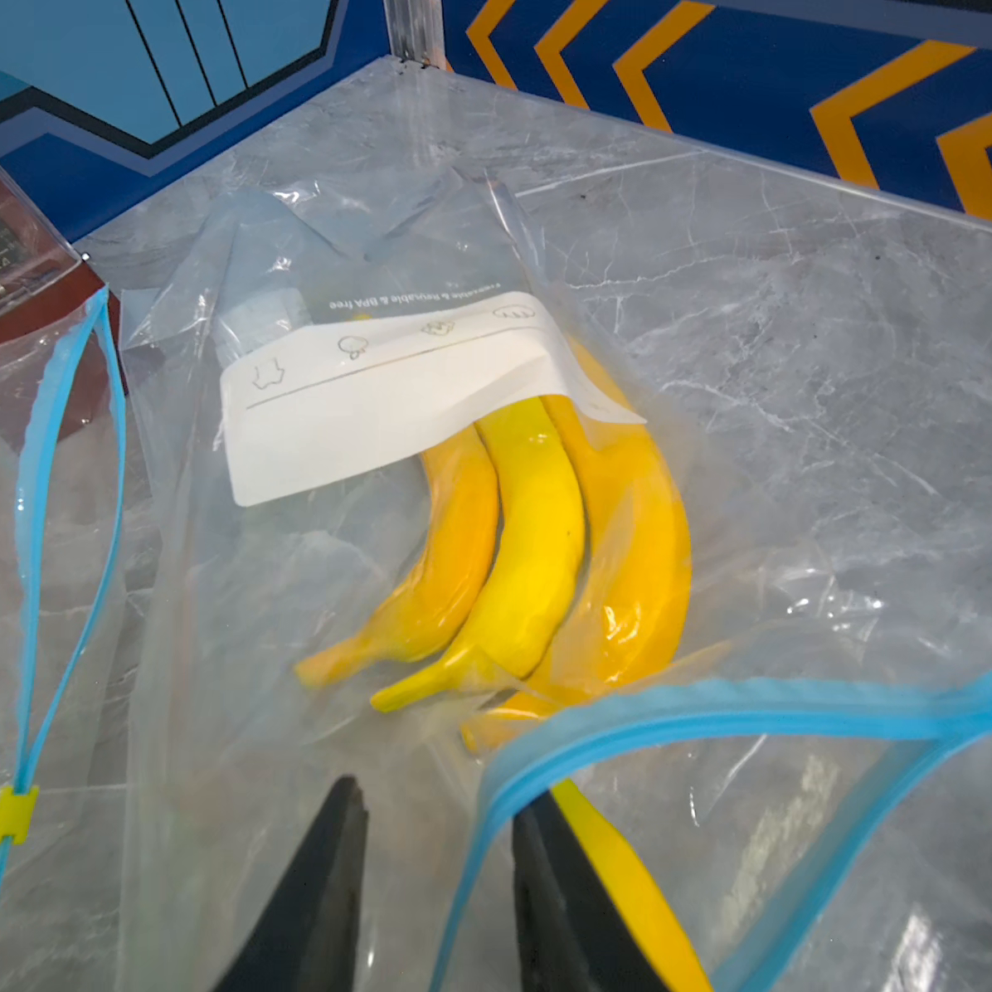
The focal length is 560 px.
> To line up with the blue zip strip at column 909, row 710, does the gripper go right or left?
right
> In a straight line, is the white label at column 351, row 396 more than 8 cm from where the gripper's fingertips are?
yes
